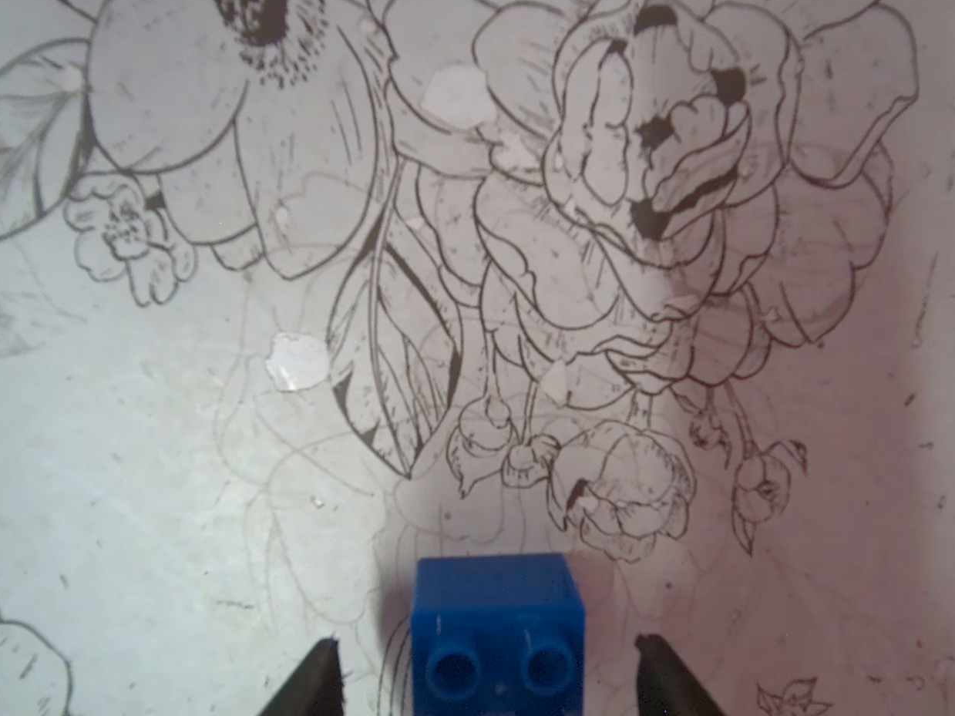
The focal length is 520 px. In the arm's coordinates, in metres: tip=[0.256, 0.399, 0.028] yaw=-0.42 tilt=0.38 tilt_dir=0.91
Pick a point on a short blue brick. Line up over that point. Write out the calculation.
Short blue brick: at (495, 610)
Going straight down, the gripper lands at: (494, 669)
Offset right in the picture ≈ -0.001 m
Offset up in the picture ≈ 0.012 m
Picture right, in the arm's axes = (cos(yaw), sin(yaw)) = (cos(-0.42), sin(-0.42)) = (0.913, -0.408)
Picture up, in the arm's axes = (-sin(yaw), cos(yaw)) = (0.408, 0.913)
Move = offset right × picture right + offset up × picture up = -0.001 × (0.913, -0.408) + 0.012 × (0.408, 0.913) = (0.004, 0.011) m
New position = tip + move = (0.256, 0.399) + (0.004, 0.011) = (0.260, 0.410) m
Length of the move = √(0.004² + 0.011²) = 0.012 m
Lined up to begin with (within 0.02 m)? 0.012 < 0.02, so yes
